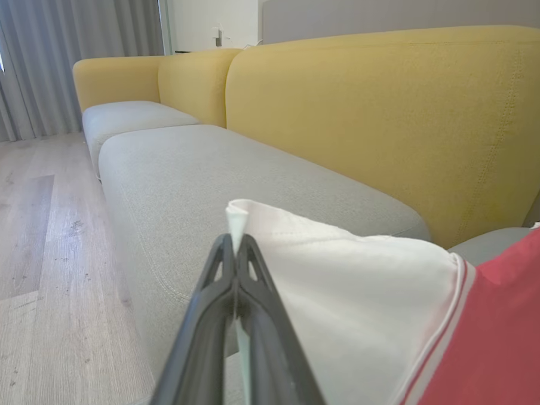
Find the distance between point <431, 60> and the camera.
2.1 feet
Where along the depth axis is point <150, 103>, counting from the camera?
6.4 feet
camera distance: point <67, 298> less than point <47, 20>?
yes
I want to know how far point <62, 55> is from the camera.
8.2 feet
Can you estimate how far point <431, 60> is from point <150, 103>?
5.9 feet
